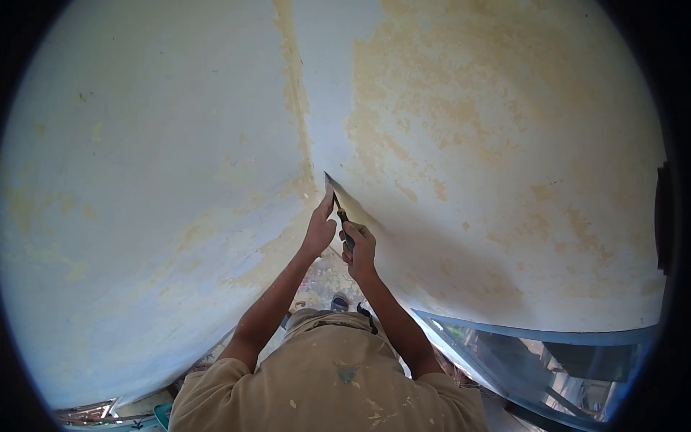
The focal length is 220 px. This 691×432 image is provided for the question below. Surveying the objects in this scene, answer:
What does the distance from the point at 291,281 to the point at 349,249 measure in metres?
0.137

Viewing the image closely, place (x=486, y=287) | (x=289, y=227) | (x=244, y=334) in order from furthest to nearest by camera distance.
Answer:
1. (x=289, y=227)
2. (x=244, y=334)
3. (x=486, y=287)

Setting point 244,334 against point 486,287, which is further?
point 244,334

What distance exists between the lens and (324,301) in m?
1.354

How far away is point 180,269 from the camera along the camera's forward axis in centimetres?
35.4

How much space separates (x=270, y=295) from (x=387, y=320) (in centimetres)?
23.6

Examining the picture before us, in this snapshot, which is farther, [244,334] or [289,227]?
[289,227]

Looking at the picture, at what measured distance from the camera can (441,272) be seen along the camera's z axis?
0.400m

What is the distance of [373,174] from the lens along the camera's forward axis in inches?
13.30

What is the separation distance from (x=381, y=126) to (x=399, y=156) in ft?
0.137

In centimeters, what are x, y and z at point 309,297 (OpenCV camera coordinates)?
(-22.5, 52.4, 135.0)

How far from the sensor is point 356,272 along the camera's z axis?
434mm

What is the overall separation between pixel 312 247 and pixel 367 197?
0.140 meters

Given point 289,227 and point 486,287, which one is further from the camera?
point 289,227

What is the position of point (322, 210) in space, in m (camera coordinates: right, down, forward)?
(-0.044, -0.010, 0.430)

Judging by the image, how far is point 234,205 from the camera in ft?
1.273

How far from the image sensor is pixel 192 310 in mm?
525

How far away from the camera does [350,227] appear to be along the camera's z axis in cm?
44.6

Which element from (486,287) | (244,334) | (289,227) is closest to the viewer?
(486,287)

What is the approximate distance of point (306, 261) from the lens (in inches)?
15.78

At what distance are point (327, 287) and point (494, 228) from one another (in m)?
1.272

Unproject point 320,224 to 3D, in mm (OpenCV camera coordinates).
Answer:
(-46, 16, 412)

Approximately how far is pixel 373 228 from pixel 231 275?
1.478ft
